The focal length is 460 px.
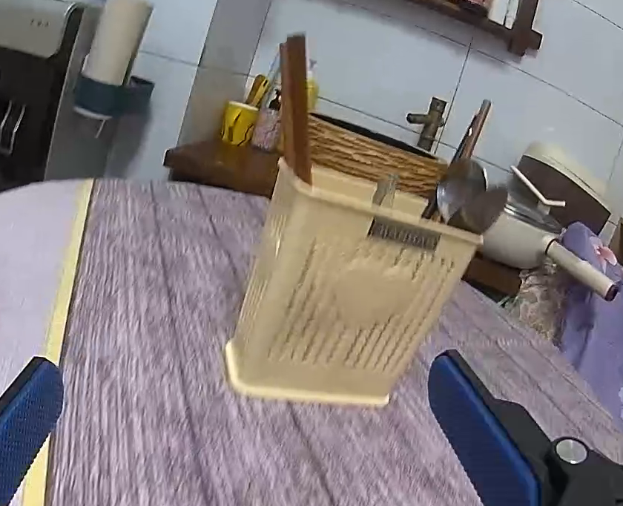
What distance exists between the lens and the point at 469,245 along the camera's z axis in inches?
11.87

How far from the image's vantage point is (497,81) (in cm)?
119.1

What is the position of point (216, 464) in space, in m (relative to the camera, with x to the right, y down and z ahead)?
(-0.052, 0.126, 0.244)

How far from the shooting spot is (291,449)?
277 mm

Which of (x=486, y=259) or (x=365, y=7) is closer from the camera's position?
(x=486, y=259)

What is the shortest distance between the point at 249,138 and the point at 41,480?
42.80 inches

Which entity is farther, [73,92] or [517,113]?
[517,113]

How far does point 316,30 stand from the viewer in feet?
3.952

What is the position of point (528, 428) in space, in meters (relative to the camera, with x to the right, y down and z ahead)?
(0.046, 0.037, 0.083)

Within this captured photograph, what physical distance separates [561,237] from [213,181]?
0.747 metres

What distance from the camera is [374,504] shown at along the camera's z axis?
10.01 inches

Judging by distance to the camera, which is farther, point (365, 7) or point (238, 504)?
point (365, 7)

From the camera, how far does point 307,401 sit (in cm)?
32.9

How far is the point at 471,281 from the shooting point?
2.991ft

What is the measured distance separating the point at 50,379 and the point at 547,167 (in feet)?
3.882

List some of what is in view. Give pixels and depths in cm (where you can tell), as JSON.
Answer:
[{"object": "cream plastic utensil holder", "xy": [350, 293], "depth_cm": 29.2}, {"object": "water dispenser", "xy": [24, 85]}]

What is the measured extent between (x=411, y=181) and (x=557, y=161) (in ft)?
1.501

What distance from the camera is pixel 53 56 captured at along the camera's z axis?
635 millimetres
